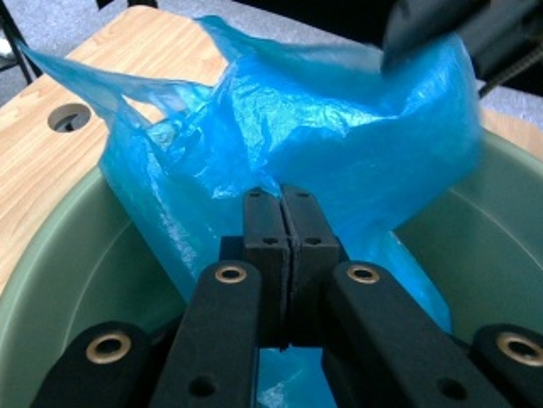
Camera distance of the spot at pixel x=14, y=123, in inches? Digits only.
16.1

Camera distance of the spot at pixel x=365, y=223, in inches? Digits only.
5.6

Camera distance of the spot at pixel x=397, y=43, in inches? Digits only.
5.0

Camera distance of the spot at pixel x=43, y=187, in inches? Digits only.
14.2

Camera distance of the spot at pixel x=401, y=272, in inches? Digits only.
6.0

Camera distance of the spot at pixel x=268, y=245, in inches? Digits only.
3.1

